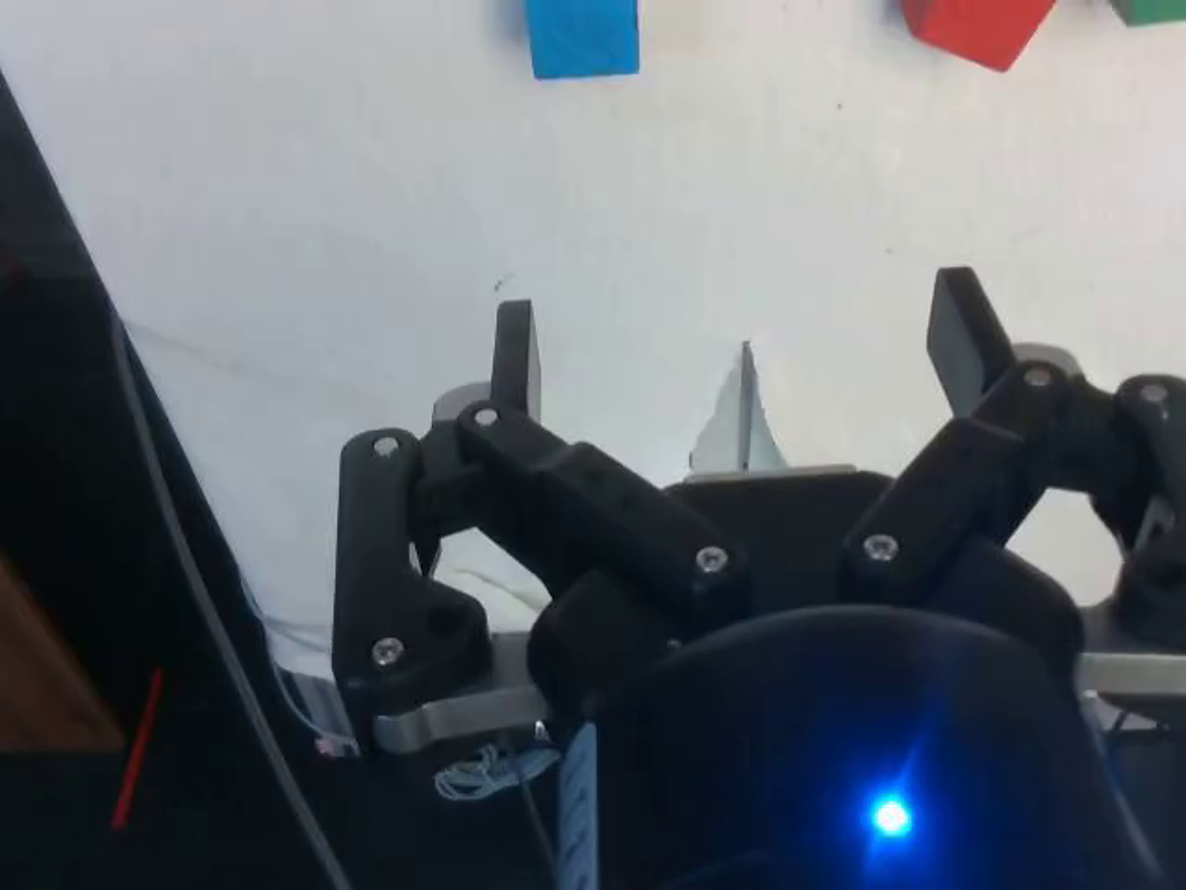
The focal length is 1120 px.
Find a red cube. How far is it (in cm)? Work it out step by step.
Position in the image: (986, 32)
Opposite edges: (914, 35), (1033, 35)
Size in pixels = 1033 − 914 = 119 px
True size ≈ 5.1 cm
Depth = focal length × true size ÷ size in pixels = 1120 × 5.1 ÷ 119 = 48.0 cm
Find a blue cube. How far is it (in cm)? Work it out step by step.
Position in the image: (582, 38)
Opposite edges: (530, 39), (638, 39)
Size in pixels = 638 − 530 = 108 px
True size ≈ 4.7 cm
Depth = focal length × true size ÷ size in pixels = 1120 × 4.7 ÷ 108 = 48.7 cm
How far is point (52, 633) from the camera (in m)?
1.018
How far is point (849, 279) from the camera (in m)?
0.662
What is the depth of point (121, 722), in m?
1.177
